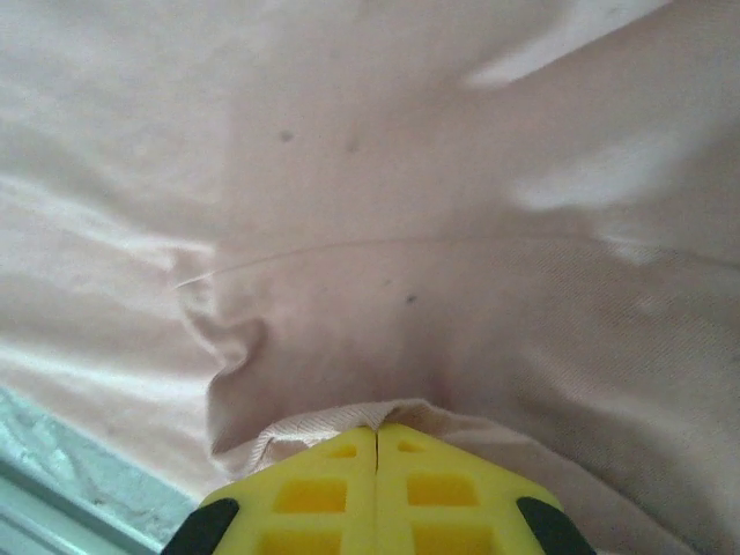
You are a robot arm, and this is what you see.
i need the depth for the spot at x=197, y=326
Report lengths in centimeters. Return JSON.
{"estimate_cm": 16.4}
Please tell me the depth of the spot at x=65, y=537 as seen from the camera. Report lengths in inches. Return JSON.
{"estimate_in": 9.3}
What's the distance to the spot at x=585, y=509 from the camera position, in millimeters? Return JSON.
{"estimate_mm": 105}
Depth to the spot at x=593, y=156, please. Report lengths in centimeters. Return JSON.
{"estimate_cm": 11.1}
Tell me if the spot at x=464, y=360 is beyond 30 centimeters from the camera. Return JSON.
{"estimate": false}
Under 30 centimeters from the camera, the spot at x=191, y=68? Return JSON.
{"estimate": true}
